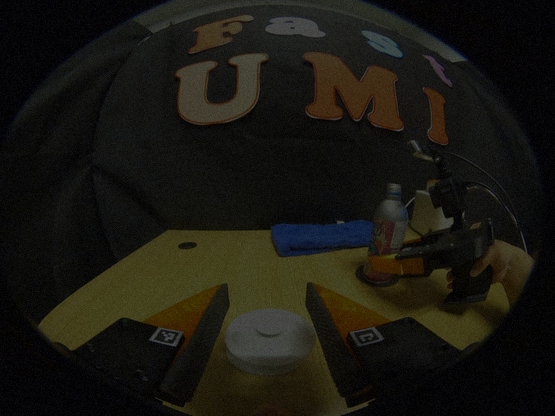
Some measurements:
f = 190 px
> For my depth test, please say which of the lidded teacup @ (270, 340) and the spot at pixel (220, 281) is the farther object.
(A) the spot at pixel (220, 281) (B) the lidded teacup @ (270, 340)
A
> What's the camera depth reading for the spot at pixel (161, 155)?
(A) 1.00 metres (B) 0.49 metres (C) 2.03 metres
B
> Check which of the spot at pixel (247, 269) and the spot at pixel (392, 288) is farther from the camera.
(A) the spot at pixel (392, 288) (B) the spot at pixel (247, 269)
B
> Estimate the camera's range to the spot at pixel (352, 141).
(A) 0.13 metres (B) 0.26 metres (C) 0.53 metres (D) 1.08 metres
C
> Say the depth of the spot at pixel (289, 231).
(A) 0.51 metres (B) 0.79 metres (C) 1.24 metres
A
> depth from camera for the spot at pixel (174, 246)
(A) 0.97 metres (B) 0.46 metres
B
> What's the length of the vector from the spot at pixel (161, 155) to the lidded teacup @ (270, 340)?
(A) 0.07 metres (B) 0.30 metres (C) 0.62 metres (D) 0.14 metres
C
